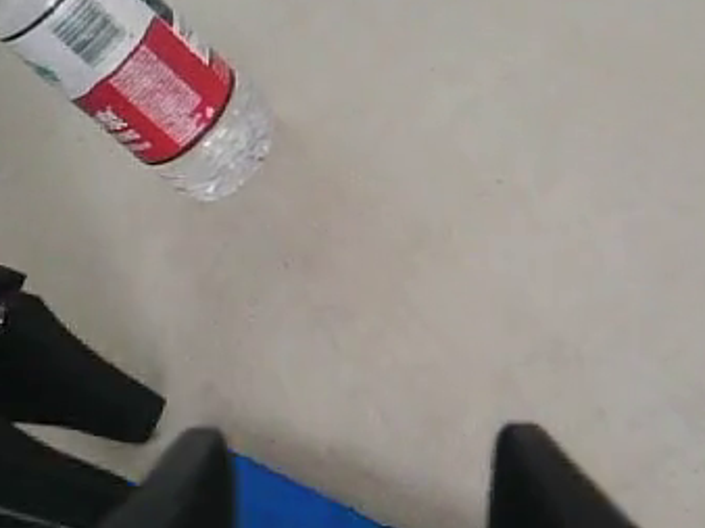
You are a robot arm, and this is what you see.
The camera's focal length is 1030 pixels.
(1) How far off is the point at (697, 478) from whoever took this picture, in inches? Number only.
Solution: 11.0
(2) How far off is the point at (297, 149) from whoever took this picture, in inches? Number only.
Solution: 19.4
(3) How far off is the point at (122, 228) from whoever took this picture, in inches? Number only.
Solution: 21.7
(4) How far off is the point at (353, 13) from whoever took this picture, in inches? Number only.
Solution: 20.9
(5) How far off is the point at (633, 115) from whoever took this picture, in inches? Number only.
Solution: 14.5
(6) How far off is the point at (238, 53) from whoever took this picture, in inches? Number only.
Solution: 23.0
